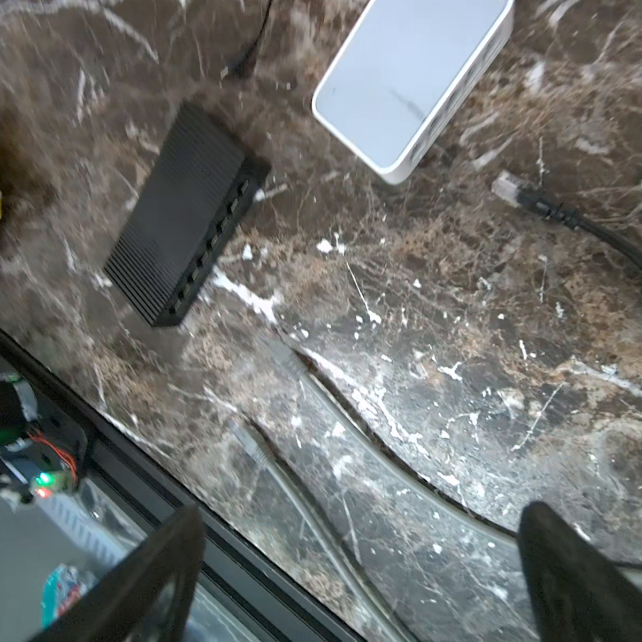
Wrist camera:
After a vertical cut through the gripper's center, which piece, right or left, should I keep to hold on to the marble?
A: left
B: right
B

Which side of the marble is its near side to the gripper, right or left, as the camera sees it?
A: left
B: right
A

